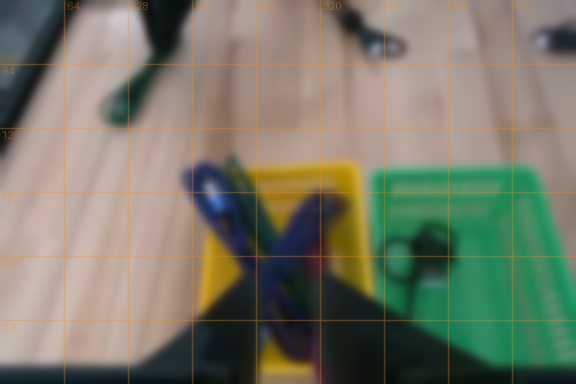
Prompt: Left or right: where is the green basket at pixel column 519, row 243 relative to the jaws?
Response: Right

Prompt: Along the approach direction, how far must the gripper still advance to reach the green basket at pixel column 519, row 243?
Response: 0.162 m

